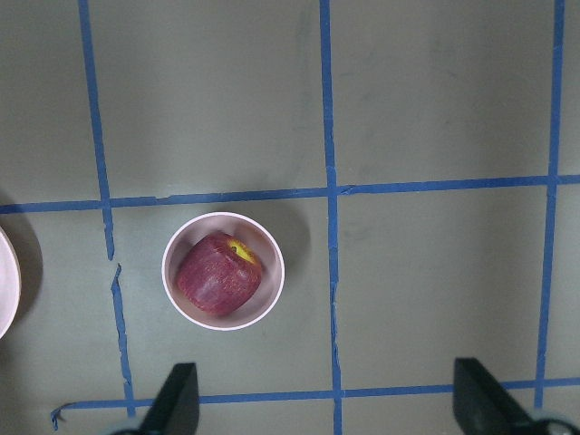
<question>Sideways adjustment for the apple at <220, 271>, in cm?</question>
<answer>Looks like 8.3 centimetres to the left.</answer>
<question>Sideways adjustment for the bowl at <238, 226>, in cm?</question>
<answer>Looks like 7.0 centimetres to the left.</answer>
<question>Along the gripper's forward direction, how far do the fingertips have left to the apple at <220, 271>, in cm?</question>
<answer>Close to 24.7 centimetres.</answer>
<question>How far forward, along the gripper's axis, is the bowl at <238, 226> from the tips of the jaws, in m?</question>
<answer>Still 0.281 metres.</answer>
